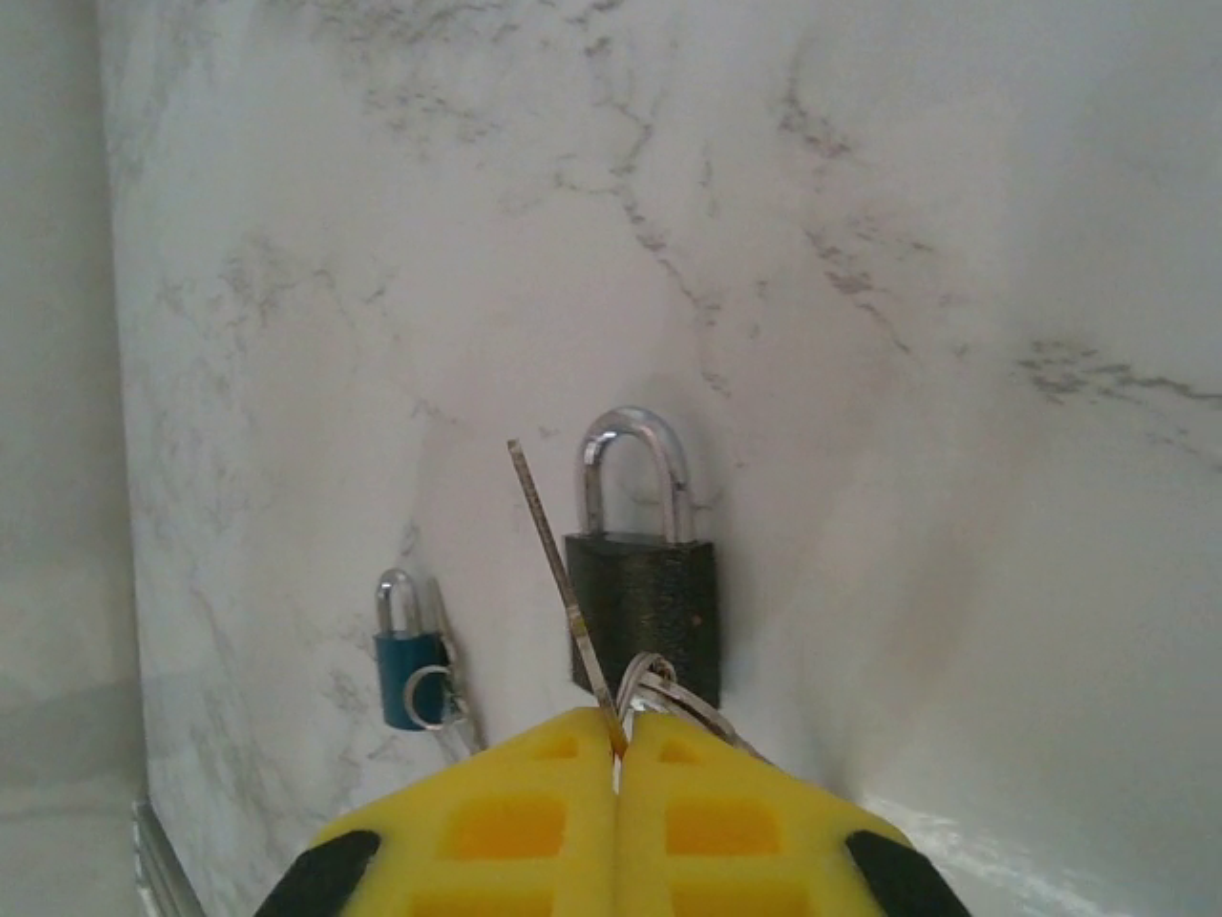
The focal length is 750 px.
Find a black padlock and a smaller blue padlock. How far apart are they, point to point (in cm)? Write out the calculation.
Black padlock: pixel (646, 587), depth: about 12.1 cm
Smaller blue padlock: pixel (413, 648), depth: about 19.7 cm
Difference across the image: about 6.4 cm
Depth difference = 19.7 - 12.1 = 7.6 cm
Distance = sqrt(difference across the image^2 + depth difference^2) = sqrt(6.4^2 + 7.6^2) = 9.9 cm
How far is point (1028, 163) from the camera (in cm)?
8.6
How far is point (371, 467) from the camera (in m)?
0.228
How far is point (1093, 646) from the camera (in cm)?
8.4
